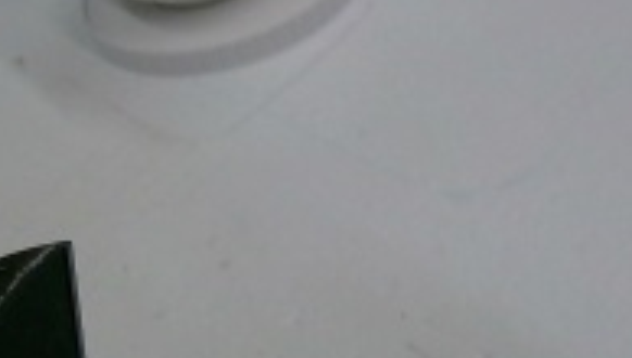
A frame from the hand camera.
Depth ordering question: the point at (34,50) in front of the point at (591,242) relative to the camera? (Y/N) N
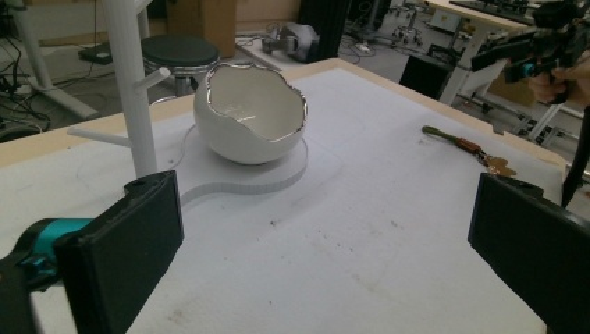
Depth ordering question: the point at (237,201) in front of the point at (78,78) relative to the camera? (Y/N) Y
